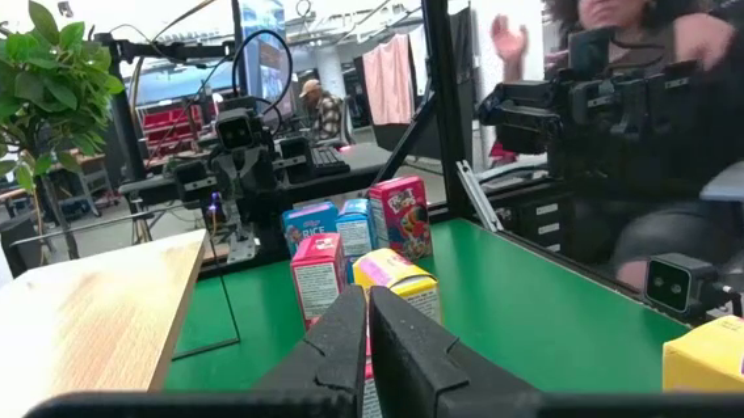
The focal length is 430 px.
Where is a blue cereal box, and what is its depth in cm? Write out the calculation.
Location: (354, 227)
Endpoints: (337, 230), (371, 225)
Apparent size = √((371 − 337)² + (230 − 225)²) = 34 px
True size ≈ 4.0 cm
Depth = focal length × true size / apparent size = 430 × 4.0 / 34 = 50.6 cm
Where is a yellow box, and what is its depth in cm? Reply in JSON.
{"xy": [705, 355], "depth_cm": 18.0}
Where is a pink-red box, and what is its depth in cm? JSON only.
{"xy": [316, 265], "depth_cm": 38.9}
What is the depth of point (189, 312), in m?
0.63
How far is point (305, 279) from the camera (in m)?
0.39
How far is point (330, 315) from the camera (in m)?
0.09
